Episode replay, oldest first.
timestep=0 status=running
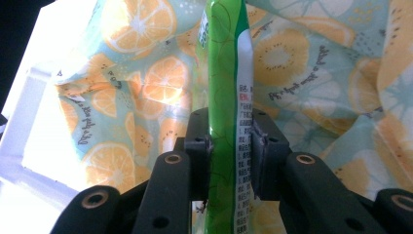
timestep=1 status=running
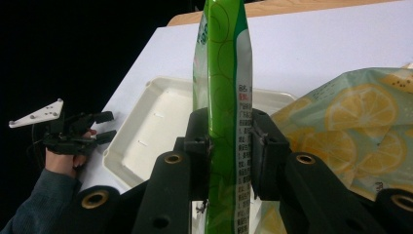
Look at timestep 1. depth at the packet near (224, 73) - 83 mm.
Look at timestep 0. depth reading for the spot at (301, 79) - 136 mm.
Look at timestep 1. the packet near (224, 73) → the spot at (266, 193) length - 49 mm.
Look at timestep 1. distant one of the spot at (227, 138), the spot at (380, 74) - The spot at (380, 74).
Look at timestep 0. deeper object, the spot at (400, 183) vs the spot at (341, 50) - The spot at (341, 50).
